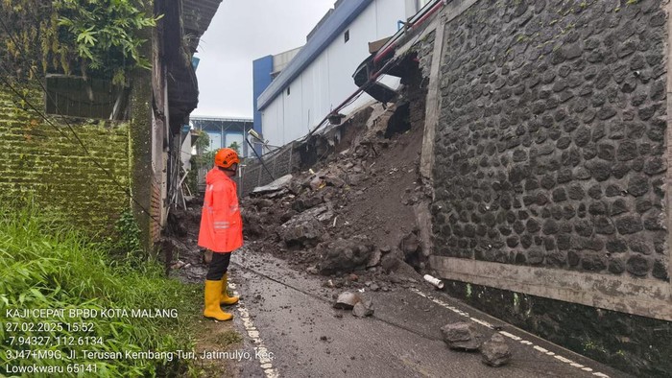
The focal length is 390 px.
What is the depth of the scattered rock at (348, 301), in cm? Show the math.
Edges: (334, 300), (360, 300)
Real span ≈ 33.6 cm
Span in the image = 360 - 334 = 26 px
Depth = focal length × real span / span in the image = 390 × 33.6 / 26 = 504.0 cm
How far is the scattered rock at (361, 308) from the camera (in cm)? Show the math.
Edges: (352, 310), (374, 310)
Real span ≈ 28.2 cm
Span in the image = 374 - 352 = 22 px
Depth = focal length × real span / span in the image = 390 × 28.2 / 22 = 499.9 cm
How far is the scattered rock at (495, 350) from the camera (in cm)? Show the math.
Edges: (496, 333), (496, 367)
Real span ≈ 32.7 cm
Span in the image = 367 - 333 = 34 px
Depth = focal length × real span / span in the image = 390 × 32.7 / 34 = 375.1 cm
